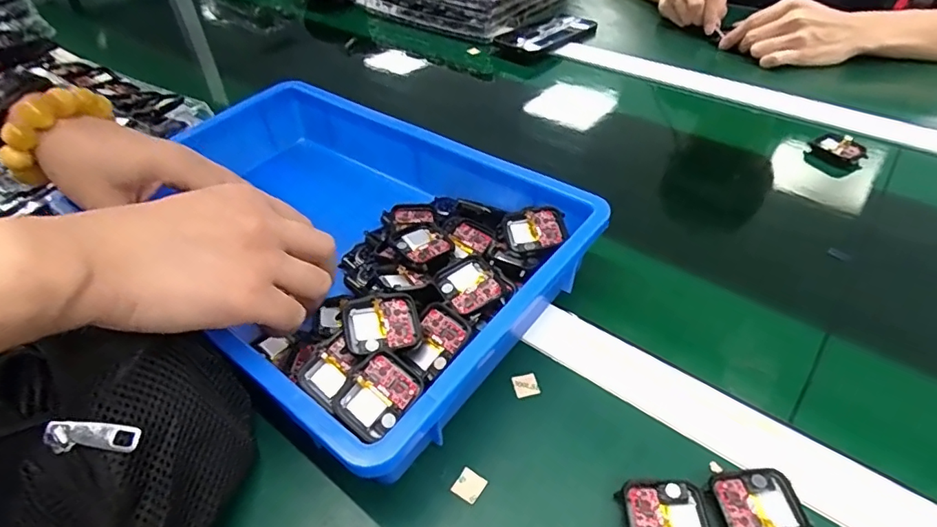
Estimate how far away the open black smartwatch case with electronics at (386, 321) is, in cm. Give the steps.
Edges: (343, 324), (419, 324)
True size ≈ 4.5 cm
Size in pixels = 419 − 343 = 76 px
Focal length ≈ 520 px
Depth = focal length × true size / size in pixels = 520 × 4.5 / 76 = 30.8 cm
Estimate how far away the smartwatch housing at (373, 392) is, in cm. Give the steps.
Edges: (403, 364), (349, 429)
True size ≈ 4.5 cm
Size in pixels = √((403 − 349)² + (429 − 364)²) = 85 px
Depth = focal length × true size / size in pixels = 520 × 4.5 / 85 = 27.5 cm
